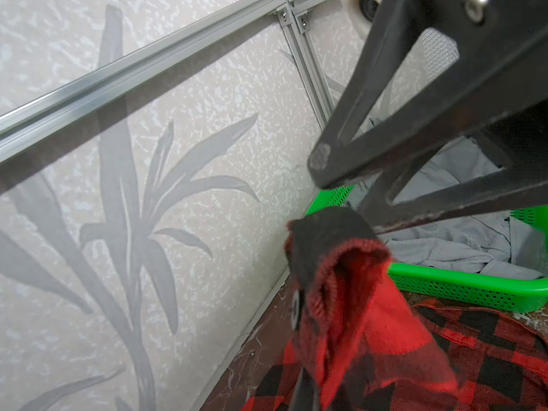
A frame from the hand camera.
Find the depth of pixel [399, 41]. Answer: About 0.091 m
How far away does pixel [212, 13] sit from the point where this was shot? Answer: About 0.443 m
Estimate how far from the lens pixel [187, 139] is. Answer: About 0.465 m
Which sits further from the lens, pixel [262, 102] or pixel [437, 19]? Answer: Pixel [262, 102]
